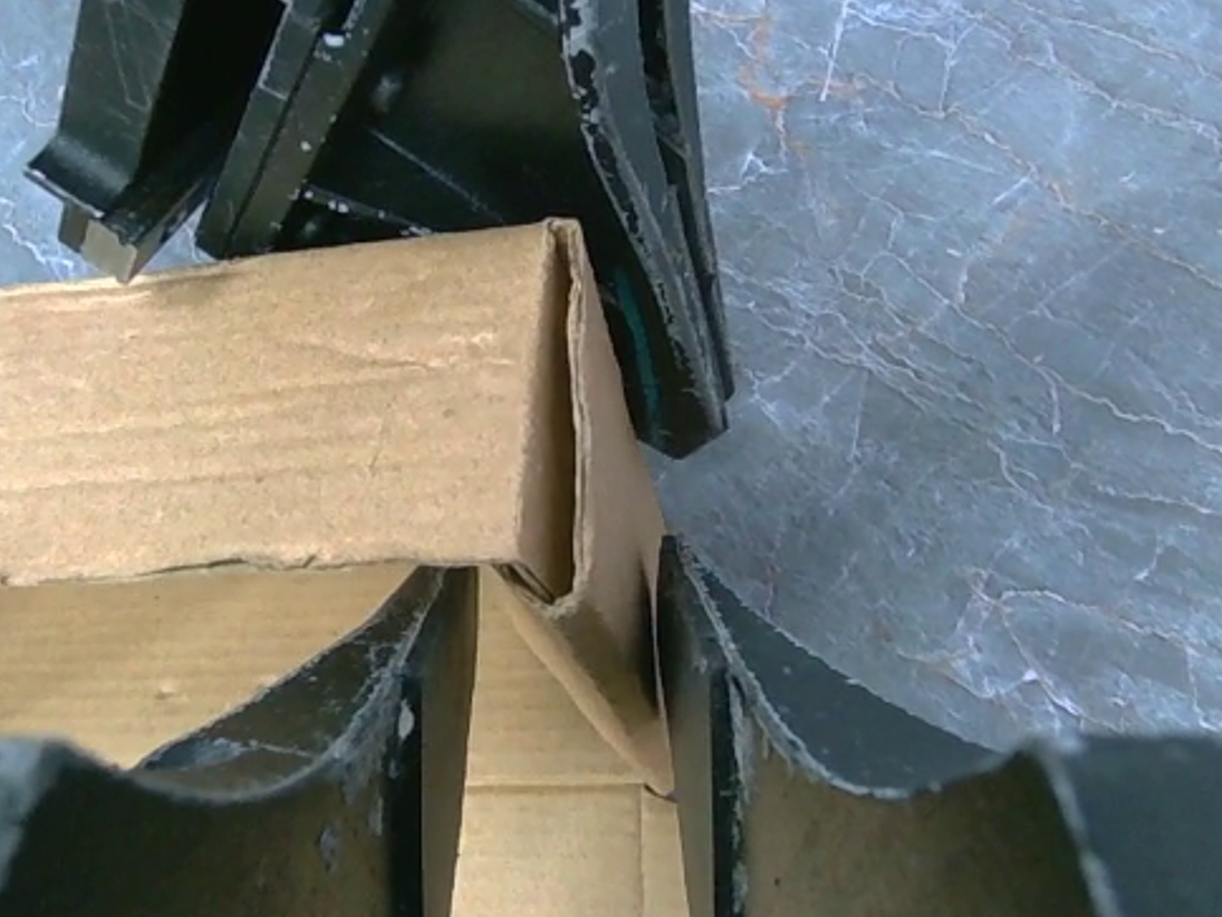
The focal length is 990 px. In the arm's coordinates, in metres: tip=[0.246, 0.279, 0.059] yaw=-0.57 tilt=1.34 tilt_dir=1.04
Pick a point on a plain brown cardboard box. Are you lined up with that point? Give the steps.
Plain brown cardboard box: pixel (104, 501)
Where the gripper would land if it went straight down: (564, 566)
Error right in the image ≈ -0.046 m
Error up in the image ≈ -0.004 m
Image right, in the arm's axes = (cos(yaw), sin(yaw)) = (cos(-0.57), sin(-0.57)) = (0.842, -0.540)
Image up, in the arm's axes = (-sin(yaw), cos(yaw)) = (0.540, 0.842)
Move = error right × image right + error up × image up = -0.046 × (0.842, -0.540) + (-0.004) × (0.540, 0.842) = (-0.041, 0.021) m
Target = tip + move = (0.246, 0.279) + (-0.041, 0.021) = (0.205, 0.300) m
Distance to move = √((-0.041)² + 0.021²) = 0.046 m
Lined up (within 0.02 m)? 0.046 ≥ 0.02, so no
